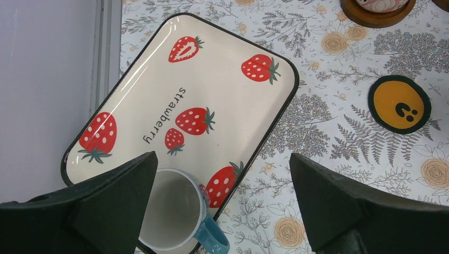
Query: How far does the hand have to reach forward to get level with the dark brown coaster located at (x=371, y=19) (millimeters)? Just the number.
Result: 286
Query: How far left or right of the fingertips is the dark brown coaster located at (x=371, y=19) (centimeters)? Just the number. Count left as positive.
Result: -23.7
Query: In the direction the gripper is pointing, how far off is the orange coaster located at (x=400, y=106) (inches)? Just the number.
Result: 6.2
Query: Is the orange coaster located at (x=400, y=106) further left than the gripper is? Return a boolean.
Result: False
